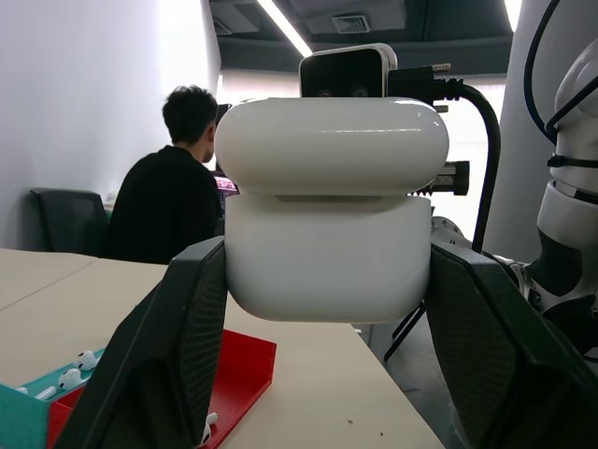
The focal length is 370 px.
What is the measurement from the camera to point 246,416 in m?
0.299

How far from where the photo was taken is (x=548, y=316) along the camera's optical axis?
11.90 inches

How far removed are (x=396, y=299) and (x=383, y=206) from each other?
0.071ft

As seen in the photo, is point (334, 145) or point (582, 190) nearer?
point (334, 145)

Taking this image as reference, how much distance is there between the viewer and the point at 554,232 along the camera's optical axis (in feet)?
0.992

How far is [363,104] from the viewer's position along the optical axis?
77mm

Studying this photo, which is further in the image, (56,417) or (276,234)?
(56,417)

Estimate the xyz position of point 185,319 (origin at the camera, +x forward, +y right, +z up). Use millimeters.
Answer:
(64, -20, -16)

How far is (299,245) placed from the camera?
3.39 inches

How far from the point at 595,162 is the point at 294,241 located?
293 mm

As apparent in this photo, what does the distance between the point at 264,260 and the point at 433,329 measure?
4.3 centimetres

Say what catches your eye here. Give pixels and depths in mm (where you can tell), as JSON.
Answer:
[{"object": "white case", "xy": [329, 216], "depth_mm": 86}, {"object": "red tray", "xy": [245, 368]}]

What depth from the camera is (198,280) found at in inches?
2.87

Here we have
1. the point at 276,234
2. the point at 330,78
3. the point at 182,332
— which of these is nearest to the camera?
the point at 182,332

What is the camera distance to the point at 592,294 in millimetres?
288

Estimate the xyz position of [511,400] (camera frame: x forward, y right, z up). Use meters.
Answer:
(0.061, 0.036, -0.029)

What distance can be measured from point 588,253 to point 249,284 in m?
0.316

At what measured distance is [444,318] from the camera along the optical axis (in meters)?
0.082
